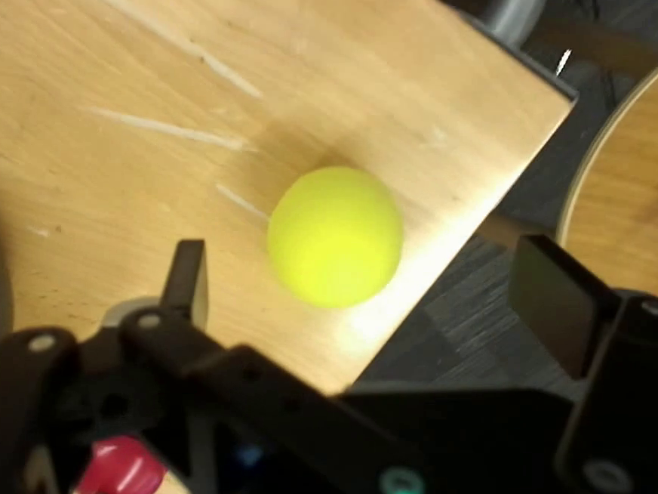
The range from the camera to the table @ <134, 218> is 26.2 centimetres.
Straight-line distance, the table @ <134, 218> to pixel <235, 358>: 19.0 centimetres.
The distance from pixel <256, 115> to the yellow ball @ <334, 238> is 7.3 centimetres.
Of the yellow ball @ <334, 238> and pixel <16, 396>, the one in front from the camera's view is pixel <16, 396>.
A straight line from pixel <16, 399> to pixel <16, 396> would be 0.1 centimetres long.
From where the picture was taken, pixel <604, 356> is about 9.5 centimetres away.
The camera is separated from pixel <16, 399> by 8.3 centimetres.
Pixel <256, 115> is farther from the camera than pixel <235, 358> by 15.8 centimetres.
